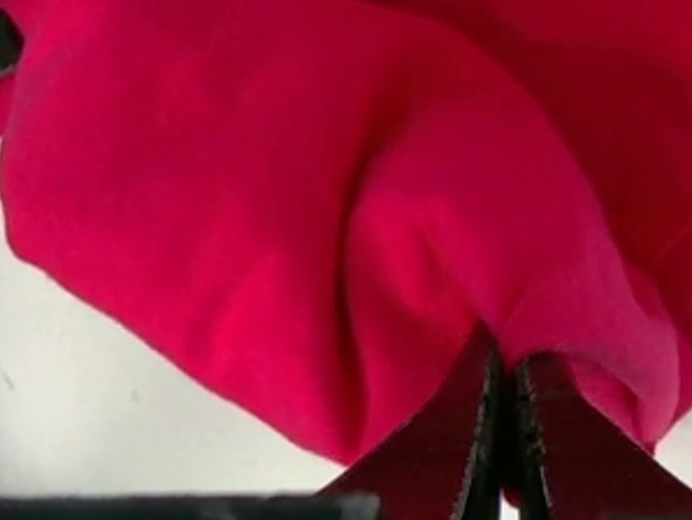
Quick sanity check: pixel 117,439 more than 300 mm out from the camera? yes
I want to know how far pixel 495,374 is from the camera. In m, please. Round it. 0.12 m
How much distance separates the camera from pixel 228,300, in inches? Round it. 7 in
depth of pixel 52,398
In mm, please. 499 mm
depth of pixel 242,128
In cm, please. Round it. 17 cm
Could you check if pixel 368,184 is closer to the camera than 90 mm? no
